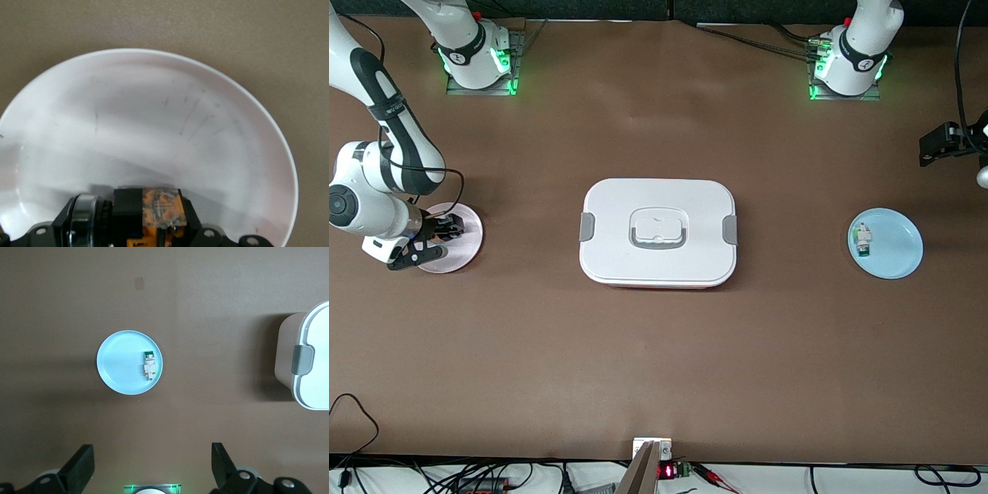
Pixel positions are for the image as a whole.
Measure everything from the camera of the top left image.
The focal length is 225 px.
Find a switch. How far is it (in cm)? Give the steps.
Position in the image: (149, 219)
Edge pixels: (112, 226), (201, 226)
Size in the image = 201 - 112 = 89 px
True size: about 4.7 cm
Distance = focal length * true size / size in the image = 225 * 4.7 / 89 = 11.9 cm
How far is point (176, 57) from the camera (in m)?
0.11
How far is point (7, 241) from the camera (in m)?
0.11
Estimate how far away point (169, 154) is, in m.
0.14
